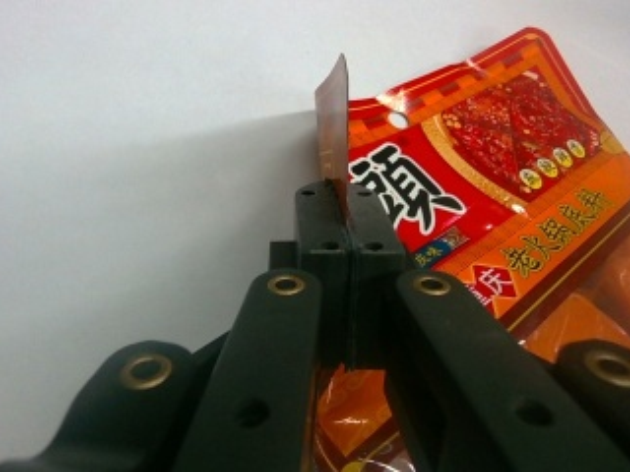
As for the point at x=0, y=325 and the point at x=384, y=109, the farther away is the point at x=384, y=109.
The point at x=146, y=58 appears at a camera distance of 12.9 cm.
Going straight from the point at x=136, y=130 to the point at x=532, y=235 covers 12.0 cm.
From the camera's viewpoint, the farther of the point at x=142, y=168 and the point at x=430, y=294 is the point at x=142, y=168.
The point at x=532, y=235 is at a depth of 13.2 cm.
